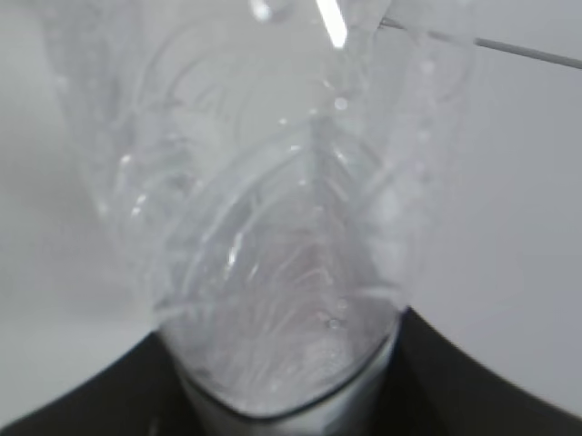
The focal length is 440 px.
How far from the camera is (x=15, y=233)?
223 millimetres

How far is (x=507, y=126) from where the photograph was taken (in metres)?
0.36

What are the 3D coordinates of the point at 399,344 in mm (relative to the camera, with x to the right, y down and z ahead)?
(19, 26, 81)

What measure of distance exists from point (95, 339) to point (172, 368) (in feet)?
0.83

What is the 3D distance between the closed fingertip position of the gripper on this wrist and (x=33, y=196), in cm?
16.7

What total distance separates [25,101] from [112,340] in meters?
0.18

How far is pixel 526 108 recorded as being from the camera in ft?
1.18

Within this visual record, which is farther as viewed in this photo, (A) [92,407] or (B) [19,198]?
(B) [19,198]

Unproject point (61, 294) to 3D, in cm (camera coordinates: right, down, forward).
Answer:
(-13.4, 5.4, 26.0)

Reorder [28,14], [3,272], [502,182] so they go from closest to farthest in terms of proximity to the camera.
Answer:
[28,14] < [3,272] < [502,182]

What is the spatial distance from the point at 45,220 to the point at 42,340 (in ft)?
0.25

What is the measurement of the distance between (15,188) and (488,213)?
31.1 centimetres

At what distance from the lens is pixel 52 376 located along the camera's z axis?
0.28 meters

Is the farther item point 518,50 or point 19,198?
point 518,50

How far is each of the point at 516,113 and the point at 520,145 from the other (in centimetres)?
2.9

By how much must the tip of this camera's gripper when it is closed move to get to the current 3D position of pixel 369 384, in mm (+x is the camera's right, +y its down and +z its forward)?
(18, 15, -23)

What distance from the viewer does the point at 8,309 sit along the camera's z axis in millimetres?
234

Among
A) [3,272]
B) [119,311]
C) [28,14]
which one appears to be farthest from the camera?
[119,311]

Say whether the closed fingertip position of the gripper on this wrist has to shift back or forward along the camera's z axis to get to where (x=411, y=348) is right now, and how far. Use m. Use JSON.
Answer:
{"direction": "back", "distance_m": 0.042}

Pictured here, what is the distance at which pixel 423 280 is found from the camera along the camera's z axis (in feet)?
1.13

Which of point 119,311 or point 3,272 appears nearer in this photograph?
point 3,272

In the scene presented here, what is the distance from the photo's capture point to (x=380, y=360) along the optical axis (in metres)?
0.09

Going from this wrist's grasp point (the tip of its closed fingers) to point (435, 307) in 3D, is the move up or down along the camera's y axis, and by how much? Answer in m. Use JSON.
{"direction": "down", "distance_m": 0.054}

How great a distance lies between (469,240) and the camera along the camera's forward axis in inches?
13.46

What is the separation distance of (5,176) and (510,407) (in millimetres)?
224

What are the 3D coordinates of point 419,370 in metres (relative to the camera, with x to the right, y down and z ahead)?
(0.020, 0.027, 0.072)

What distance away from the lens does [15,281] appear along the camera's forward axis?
232 millimetres
